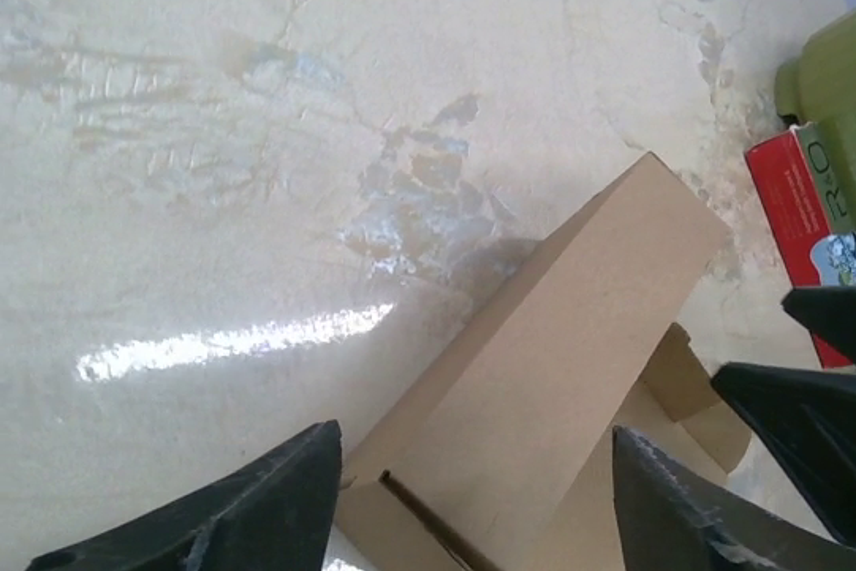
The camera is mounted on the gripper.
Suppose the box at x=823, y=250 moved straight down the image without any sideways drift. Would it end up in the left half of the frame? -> No.
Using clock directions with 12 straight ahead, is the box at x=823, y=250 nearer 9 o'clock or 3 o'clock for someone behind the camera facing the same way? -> 3 o'clock.
